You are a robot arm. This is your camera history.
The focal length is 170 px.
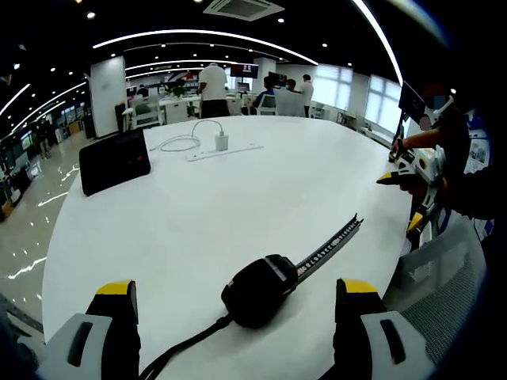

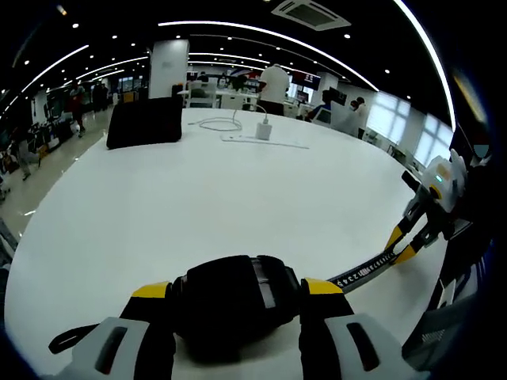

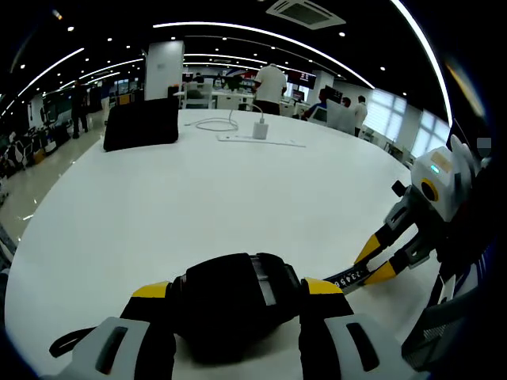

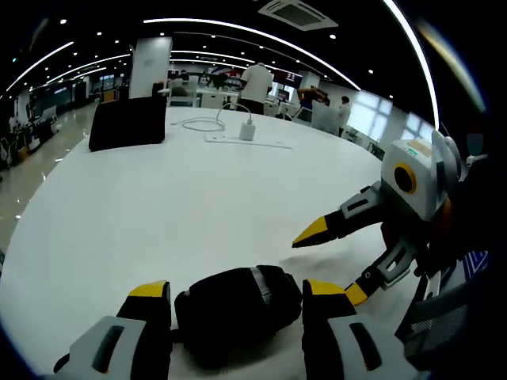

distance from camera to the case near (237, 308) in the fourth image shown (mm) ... 68
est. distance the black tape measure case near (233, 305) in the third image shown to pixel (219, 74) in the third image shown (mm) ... 6758
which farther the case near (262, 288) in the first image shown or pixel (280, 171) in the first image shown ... pixel (280, 171) in the first image shown
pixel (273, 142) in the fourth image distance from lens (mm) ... 554
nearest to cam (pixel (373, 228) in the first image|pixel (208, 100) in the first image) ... pixel (373, 228) in the first image
